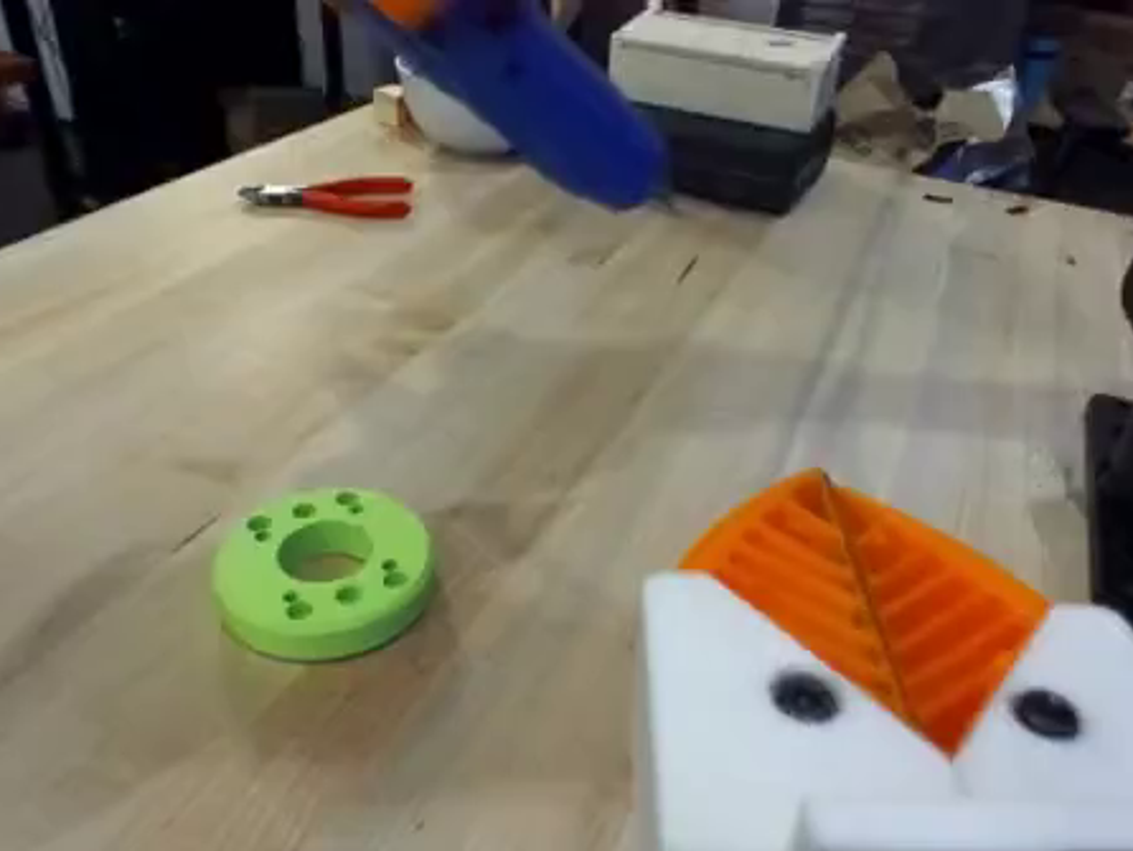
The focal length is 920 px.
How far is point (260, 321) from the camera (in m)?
0.576
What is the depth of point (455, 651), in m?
0.370
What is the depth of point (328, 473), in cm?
45.7
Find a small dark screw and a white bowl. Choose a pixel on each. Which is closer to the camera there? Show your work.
Small dark screw: pixel (1045, 710), depth: about 11.3 cm
White bowl: pixel (440, 123), depth: about 81.9 cm
Compare the depths: 11.3 < 81.9
Closer: small dark screw
